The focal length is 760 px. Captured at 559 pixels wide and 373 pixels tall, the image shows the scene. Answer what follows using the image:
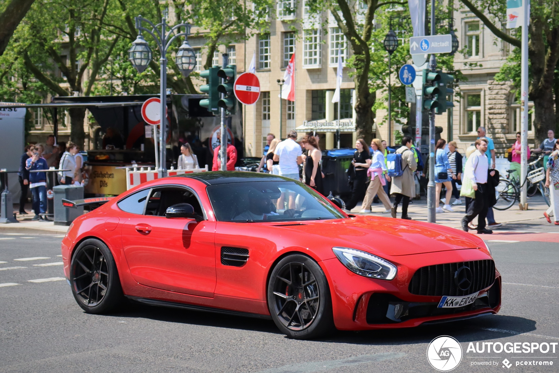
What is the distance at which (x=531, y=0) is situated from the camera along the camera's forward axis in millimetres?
25234

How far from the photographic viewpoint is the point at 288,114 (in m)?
56.3

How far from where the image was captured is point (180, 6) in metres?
34.7

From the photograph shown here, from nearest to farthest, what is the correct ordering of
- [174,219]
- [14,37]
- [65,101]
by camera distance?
1. [174,219]
2. [65,101]
3. [14,37]

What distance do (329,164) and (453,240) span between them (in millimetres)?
15958

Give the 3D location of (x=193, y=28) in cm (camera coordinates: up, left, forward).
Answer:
(1222, 664, 5925)

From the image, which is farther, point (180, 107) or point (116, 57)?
point (116, 57)

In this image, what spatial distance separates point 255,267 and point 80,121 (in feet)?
94.7

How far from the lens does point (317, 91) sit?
5491cm

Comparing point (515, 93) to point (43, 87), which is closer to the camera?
point (515, 93)

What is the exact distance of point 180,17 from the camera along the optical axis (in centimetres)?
3878

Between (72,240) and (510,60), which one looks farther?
(510,60)

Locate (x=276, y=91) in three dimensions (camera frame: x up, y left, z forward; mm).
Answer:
(7081, 253, 56688)

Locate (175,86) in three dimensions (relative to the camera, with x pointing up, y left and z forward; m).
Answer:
(4.23, 4.42, 32.44)

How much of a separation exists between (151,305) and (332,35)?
4808cm

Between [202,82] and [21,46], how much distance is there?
21263 millimetres

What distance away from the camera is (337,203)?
7.79 meters

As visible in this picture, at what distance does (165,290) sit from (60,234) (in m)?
10.8

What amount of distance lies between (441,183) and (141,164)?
8236mm

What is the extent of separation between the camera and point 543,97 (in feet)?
87.1

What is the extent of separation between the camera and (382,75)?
139 feet

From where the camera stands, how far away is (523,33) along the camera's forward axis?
19969 mm

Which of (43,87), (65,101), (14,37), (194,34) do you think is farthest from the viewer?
(43,87)
